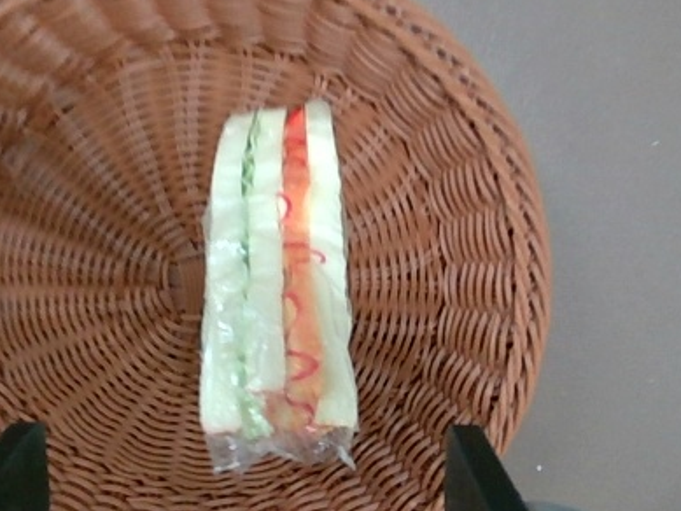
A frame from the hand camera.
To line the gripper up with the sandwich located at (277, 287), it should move 0 centimeters to the right and 1 centimeter up.
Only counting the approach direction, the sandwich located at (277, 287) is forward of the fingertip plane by 9 centimeters.
